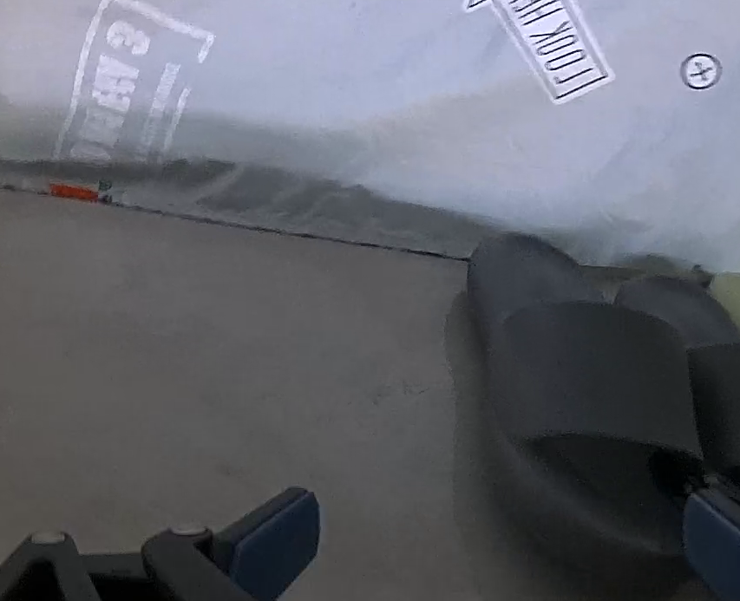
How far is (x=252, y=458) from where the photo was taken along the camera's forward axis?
0.955 ft

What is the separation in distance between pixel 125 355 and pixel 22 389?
59 millimetres

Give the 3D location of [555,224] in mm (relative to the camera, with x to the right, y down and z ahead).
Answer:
(140, -59, 478)

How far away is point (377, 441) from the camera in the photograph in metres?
0.32

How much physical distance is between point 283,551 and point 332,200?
0.35m

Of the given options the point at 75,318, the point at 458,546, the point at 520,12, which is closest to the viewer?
the point at 458,546

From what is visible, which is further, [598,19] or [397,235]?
[397,235]

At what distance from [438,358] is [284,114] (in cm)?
18.9

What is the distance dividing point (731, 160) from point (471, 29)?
0.776ft

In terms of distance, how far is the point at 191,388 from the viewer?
0.32 meters

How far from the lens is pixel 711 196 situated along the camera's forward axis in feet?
1.52

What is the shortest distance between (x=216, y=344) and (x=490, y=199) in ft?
0.76

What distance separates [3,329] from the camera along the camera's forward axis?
1.018 ft

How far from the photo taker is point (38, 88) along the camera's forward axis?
38.4cm

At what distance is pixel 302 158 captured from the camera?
0.44 m

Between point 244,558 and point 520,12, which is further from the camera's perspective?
point 520,12

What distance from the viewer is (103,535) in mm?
240

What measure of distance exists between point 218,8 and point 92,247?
163mm

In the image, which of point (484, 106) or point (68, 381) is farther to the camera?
point (484, 106)

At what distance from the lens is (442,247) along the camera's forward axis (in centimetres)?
46.1

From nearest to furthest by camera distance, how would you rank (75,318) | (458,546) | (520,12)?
(458,546)
(75,318)
(520,12)

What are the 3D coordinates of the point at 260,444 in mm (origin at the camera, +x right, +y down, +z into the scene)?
(-53, 67, 299)

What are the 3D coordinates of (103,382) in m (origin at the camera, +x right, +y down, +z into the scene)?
(-0.134, 0.038, 0.302)
